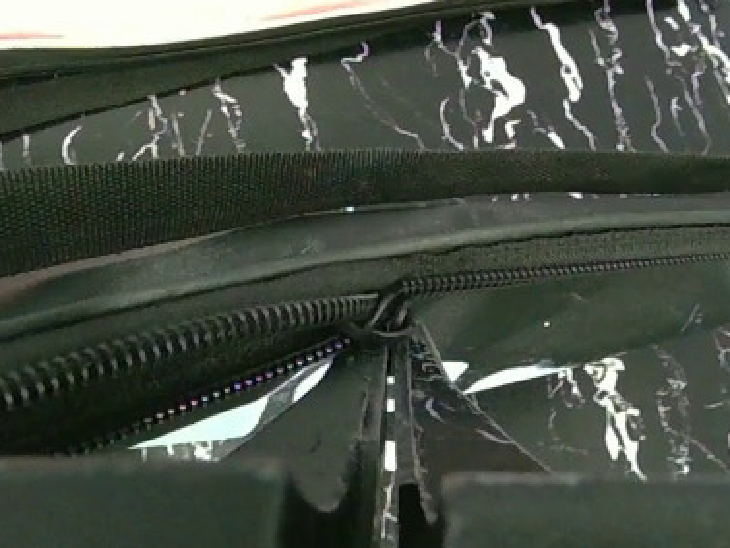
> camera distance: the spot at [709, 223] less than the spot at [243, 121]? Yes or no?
Yes
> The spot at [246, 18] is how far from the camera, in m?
Approximately 0.343 metres
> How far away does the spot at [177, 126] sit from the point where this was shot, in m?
Approximately 0.342 metres
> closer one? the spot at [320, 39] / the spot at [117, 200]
The spot at [117, 200]
